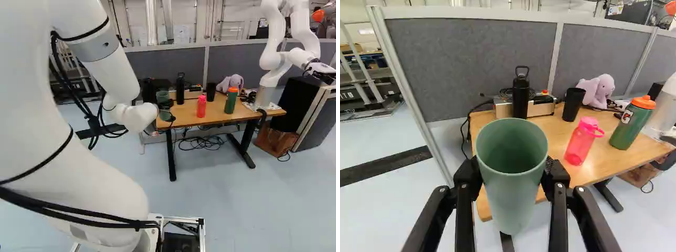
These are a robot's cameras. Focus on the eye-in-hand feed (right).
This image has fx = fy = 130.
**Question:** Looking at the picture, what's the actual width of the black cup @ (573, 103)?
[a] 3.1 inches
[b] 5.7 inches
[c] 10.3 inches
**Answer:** a

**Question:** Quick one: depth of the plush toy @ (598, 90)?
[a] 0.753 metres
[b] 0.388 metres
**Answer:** a

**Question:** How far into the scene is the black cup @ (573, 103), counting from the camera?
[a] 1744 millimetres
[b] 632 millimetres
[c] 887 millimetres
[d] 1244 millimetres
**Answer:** b

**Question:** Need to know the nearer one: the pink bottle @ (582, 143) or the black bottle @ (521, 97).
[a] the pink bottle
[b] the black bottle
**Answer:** a

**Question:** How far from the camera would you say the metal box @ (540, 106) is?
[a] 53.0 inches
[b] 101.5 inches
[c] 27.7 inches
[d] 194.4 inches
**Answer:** c

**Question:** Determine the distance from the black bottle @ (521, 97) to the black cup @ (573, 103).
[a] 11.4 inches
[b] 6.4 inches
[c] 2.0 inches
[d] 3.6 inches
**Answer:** a

